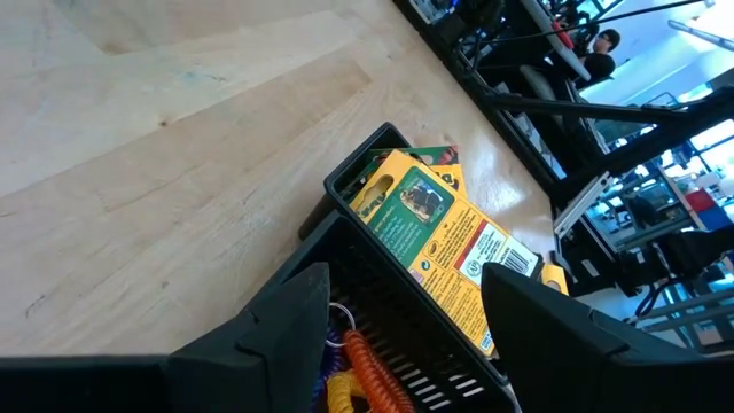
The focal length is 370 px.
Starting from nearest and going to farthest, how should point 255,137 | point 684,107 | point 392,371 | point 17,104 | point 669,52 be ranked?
point 17,104 → point 392,371 → point 255,137 → point 684,107 → point 669,52

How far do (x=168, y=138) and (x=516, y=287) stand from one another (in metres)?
0.19

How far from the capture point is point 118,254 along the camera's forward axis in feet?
0.52

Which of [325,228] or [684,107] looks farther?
[684,107]

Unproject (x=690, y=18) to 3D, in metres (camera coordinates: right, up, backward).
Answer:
(2.743, 1.638, -3.149)

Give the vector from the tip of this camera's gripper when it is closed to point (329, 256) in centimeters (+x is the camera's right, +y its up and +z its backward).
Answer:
(-3.2, -0.5, -8.9)

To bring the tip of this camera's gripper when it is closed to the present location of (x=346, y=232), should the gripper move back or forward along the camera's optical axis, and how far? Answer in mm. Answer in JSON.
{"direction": "forward", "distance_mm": 79}

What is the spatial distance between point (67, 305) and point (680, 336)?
15.169 feet

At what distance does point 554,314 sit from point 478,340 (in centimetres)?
14.2

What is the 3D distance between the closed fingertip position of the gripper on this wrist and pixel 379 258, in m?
0.08

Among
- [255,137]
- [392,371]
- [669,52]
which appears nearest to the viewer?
[392,371]

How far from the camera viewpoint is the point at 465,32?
636 mm

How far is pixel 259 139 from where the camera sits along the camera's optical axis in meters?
0.25

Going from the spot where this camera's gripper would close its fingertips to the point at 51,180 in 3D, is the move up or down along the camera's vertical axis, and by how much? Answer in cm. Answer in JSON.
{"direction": "up", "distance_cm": 3.2}

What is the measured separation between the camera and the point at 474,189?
47.2 cm

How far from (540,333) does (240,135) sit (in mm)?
216

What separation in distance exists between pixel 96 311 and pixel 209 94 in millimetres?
148

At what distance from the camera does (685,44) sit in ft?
10.35

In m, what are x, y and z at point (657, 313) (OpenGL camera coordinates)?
(2.765, -0.992, -3.532)

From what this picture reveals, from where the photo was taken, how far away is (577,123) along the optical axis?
0.82 metres

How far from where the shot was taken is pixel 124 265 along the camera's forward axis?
15.9 centimetres

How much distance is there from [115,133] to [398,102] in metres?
0.32

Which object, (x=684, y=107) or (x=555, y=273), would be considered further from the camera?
(x=684, y=107)

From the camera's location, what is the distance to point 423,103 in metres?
0.50

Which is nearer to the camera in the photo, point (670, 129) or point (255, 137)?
point (255, 137)

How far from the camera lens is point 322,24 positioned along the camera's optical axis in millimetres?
402

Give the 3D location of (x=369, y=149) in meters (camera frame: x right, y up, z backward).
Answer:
(0.000, 0.038, -0.234)
